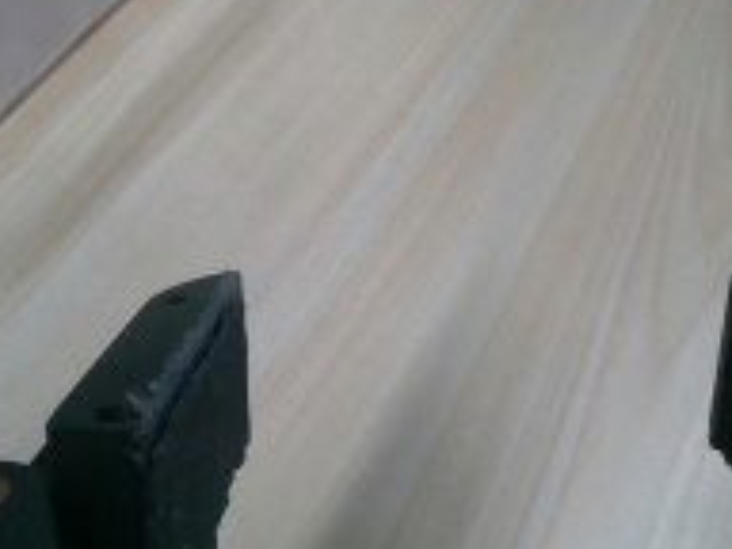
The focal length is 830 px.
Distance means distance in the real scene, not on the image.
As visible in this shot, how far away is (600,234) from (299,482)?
3.66 inches

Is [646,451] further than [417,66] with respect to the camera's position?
No

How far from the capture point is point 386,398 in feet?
0.54

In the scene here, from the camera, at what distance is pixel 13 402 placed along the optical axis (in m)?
0.15

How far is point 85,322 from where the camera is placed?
0.535ft

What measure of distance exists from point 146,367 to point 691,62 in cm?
20.5

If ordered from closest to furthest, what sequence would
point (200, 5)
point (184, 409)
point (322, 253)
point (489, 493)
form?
point (184, 409) < point (489, 493) < point (322, 253) < point (200, 5)

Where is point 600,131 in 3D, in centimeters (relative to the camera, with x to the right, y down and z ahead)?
(6.1, -3.7, 21.2)

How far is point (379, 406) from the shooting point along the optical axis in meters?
0.16

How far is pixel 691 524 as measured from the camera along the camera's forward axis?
162 millimetres

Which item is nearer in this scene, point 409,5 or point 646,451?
point 646,451

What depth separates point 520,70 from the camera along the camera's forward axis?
0.718 ft

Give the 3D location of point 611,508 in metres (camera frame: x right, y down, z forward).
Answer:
(0.049, 0.047, 0.161)

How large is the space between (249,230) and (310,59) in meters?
0.05

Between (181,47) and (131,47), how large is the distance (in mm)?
11

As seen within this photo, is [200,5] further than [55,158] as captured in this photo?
Yes

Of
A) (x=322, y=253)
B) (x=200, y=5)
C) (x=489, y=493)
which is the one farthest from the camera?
(x=200, y=5)

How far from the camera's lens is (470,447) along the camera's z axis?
16.3cm

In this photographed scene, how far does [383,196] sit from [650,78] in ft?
0.30

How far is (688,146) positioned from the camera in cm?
21.5

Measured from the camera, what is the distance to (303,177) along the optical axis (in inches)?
7.45

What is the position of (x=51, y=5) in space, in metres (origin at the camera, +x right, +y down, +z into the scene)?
(-0.063, -0.054, 0.170)
